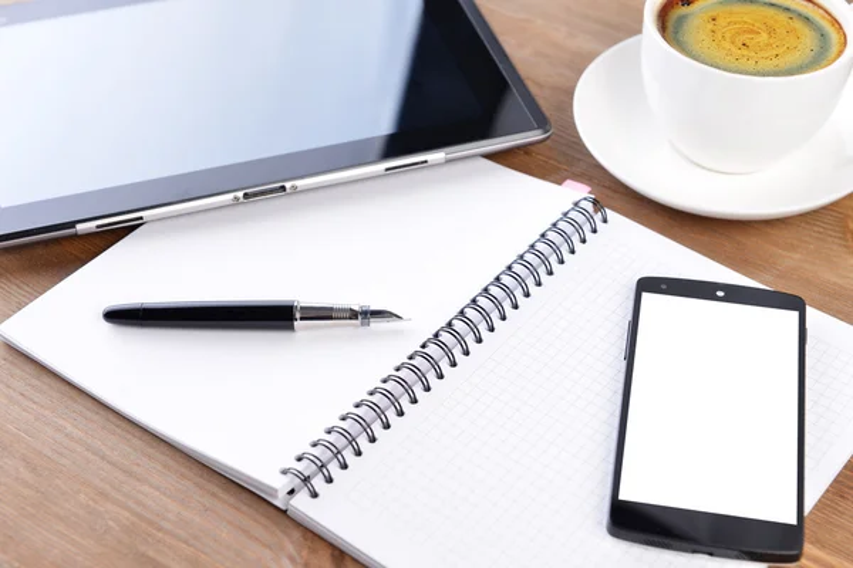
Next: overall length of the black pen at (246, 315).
12.6 centimetres.

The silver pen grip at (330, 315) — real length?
3.1 centimetres.

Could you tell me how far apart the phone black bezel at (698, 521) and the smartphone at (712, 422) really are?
4.8 centimetres.

